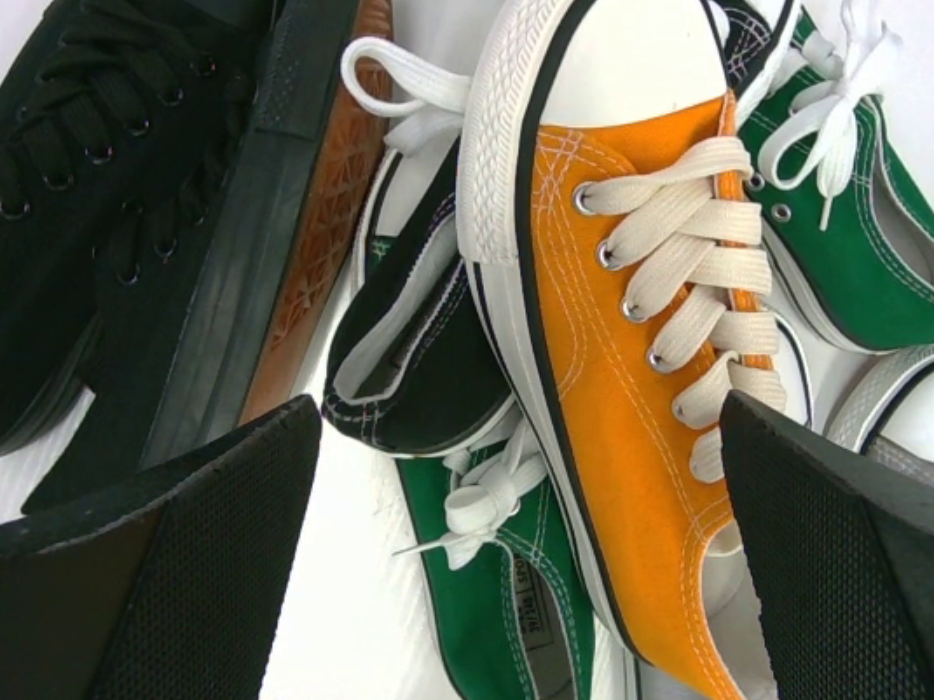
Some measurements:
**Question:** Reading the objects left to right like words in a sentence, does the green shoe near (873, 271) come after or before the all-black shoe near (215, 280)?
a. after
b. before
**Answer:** a.

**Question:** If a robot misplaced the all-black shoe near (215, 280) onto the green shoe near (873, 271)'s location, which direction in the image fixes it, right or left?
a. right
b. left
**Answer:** b.

